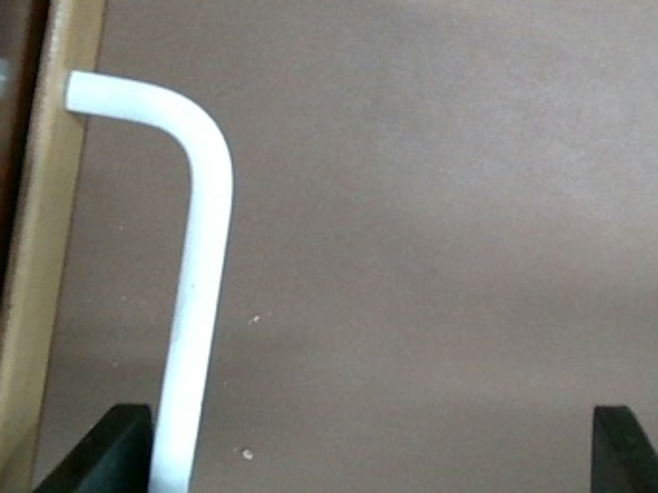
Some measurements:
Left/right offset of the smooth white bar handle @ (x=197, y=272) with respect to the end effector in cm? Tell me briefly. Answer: 2.5 cm to the left or so.
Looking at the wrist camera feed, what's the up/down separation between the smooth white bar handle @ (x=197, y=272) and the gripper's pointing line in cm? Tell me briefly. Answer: Should be 4.9 cm up.
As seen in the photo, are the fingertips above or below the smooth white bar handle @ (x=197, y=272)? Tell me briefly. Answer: The fingertips appear below the smooth white bar handle @ (x=197, y=272) in the photo.
